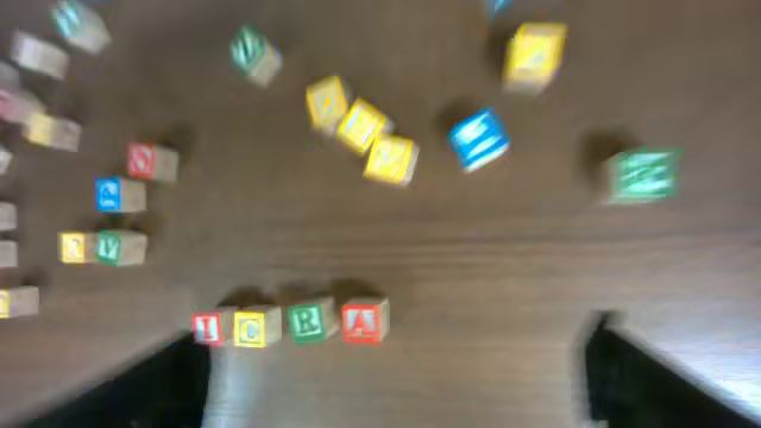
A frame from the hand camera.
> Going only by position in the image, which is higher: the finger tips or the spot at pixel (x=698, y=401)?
The finger tips
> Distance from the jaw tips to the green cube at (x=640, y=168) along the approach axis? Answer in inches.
6.8 in
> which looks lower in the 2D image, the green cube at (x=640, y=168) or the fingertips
The fingertips
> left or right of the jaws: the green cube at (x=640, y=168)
Right
